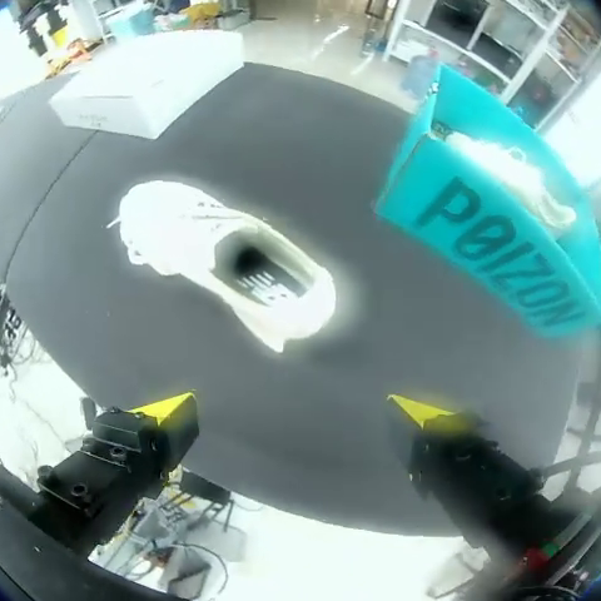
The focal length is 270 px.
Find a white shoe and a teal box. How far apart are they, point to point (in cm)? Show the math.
White shoe: pixel (175, 231), depth: about 20.8 cm
Teal box: pixel (441, 197), depth: about 24.6 cm
Difference in the image plane: about 27.4 cm
Depth difference = 24.6 - 20.8 = 3.8 cm
Total distance = sqrt(difference in the image plane^2 + depth difference^2) = sqrt(27.4^2 + 3.8^2) = 27.7 cm
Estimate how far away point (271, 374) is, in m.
0.29
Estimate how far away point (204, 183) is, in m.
0.33
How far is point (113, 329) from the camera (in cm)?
28.1
